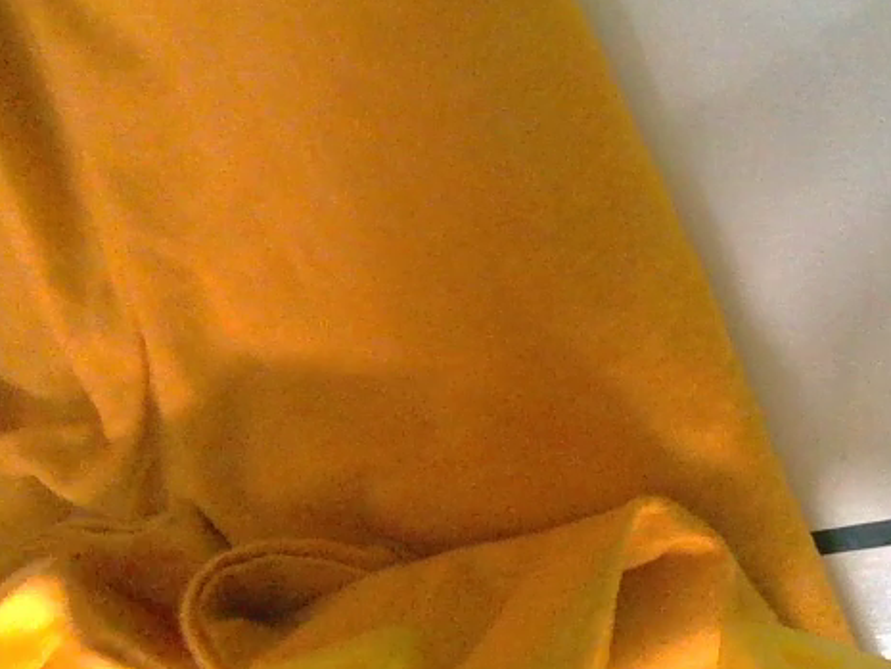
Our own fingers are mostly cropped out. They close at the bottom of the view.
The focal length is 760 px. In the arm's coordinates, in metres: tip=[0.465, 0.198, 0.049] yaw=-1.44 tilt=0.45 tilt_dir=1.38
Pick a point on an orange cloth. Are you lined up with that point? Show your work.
Orange cloth: pixel (336, 336)
Going straight down, the gripper lands at: (571, 663)
Gap right in the image ≈ -0.049 m
Gap up in the image ≈ 0.033 m
Image right, in the arm's axes = (cos(yaw), sin(yaw)) = (cos(-1.44), sin(-1.44)) = (0.130, -0.991)
Image up, in the arm's axes = (-sin(yaw), cos(yaw)) = (0.991, 0.130)
Move = gap right × image right + gap up × image up = -0.049 × (0.130, -0.991) + 0.033 × (0.991, 0.130) = (0.026, 0.053) m
Target = tip + move = (0.465, 0.198) + (0.026, 0.053) = (0.491, 0.251) m
Length of the move = √(0.026² + 0.053²) = 0.059 m
Lined up (within 0.02 m)? 0.059 ≥ 0.02, so no
